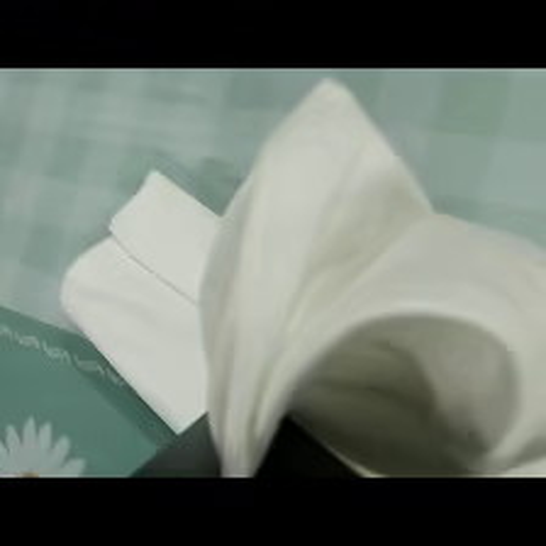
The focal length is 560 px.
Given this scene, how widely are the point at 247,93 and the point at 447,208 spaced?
0.181m

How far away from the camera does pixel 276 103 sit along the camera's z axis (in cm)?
41.6

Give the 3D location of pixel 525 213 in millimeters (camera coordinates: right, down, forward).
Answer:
(166, -52, 323)

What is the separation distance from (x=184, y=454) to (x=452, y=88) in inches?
12.49

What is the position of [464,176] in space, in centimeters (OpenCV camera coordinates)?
(13.9, -7.8, 34.3)

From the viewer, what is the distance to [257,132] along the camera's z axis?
418 millimetres

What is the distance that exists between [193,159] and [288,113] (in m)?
0.082

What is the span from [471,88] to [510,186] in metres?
0.071

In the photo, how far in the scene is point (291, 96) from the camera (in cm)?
41.2

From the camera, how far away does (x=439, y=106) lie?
1.179ft

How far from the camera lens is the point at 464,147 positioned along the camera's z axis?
1.138 ft

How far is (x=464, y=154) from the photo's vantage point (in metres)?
0.346

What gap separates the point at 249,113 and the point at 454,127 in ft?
0.494

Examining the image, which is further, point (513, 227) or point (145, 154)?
point (145, 154)

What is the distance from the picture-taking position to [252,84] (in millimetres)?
430

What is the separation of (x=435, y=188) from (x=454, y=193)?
1.3cm

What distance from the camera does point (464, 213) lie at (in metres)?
0.340

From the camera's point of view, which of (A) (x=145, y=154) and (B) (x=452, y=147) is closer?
(B) (x=452, y=147)

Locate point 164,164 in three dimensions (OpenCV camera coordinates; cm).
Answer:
(-5.8, -11.3, 45.1)

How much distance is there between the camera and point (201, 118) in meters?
0.445
